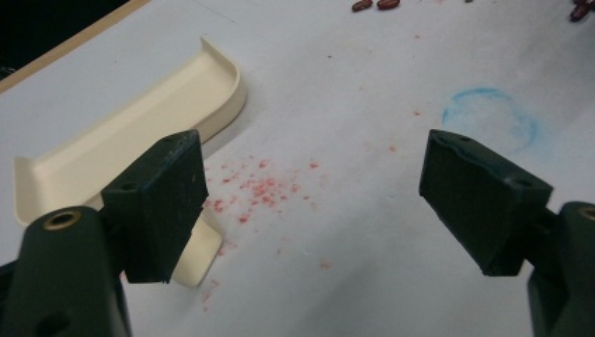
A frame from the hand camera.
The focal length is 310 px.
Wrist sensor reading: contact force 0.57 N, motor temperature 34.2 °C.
What's the z-distance of the dustpan located at x=128, y=141 from the camera? In millimetres, please.

About 233 mm.

dist the dustpan located at x=128, y=141 to pixel x=39, y=62? In millimetres, please.

About 282 mm.

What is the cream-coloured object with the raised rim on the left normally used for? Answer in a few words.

Collecting swept-up debris

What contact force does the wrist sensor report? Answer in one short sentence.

The contact force is 0.57 N.

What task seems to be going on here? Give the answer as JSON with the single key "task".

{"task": "cleaning up the table"}

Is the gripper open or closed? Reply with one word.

Open

